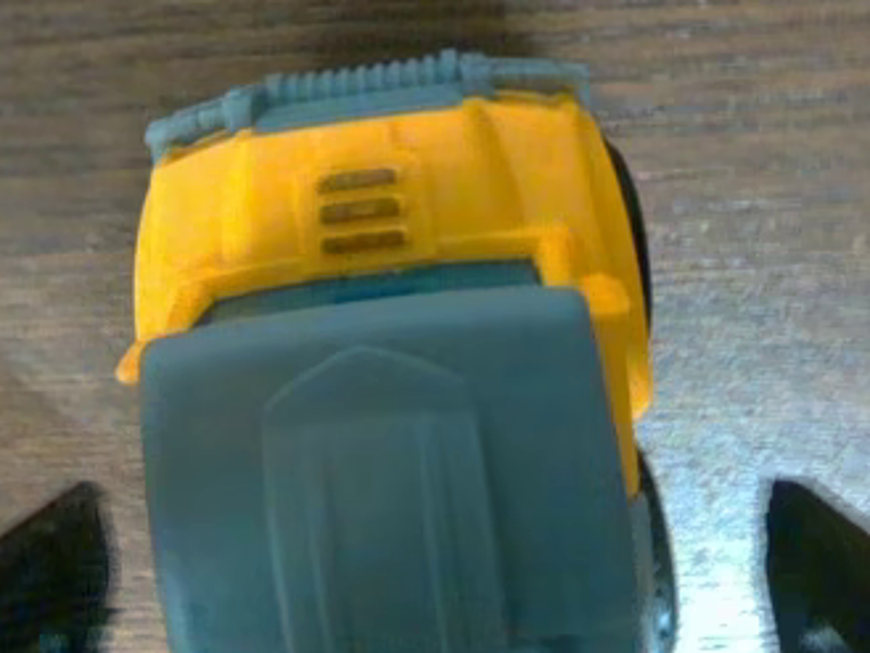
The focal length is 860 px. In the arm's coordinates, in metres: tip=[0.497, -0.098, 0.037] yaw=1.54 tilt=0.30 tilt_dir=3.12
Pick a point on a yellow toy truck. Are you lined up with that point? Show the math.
Yellow toy truck: pixel (387, 358)
Going straight down, the gripper lands at: (411, 534)
Gap right in the picture: about -0.002 m
Gap up in the picture: about 0.027 m
Picture right, in the arm's axes = (cos(yaw), sin(yaw)) = (cos(1.54), sin(1.54)) = (0.031, 1.000)
Picture up, in the arm's axes = (-sin(yaw), cos(yaw)) = (-1.000, 0.031)
Move = gap right * picture right + gap up * picture up = -0.002 * (0.031, 1.000) + 0.027 * (-1.000, 0.031) = (-0.027, -0.001) m
New position = tip + move = (0.497, -0.098) + (-0.027, -0.001) = (0.470, -0.099) m
Distance to move = sqrt((-0.027)^2 + (-0.001)^2) = 0.027 m
Lined up (within 0.02 m)? 0.027 >= 0.02, so no
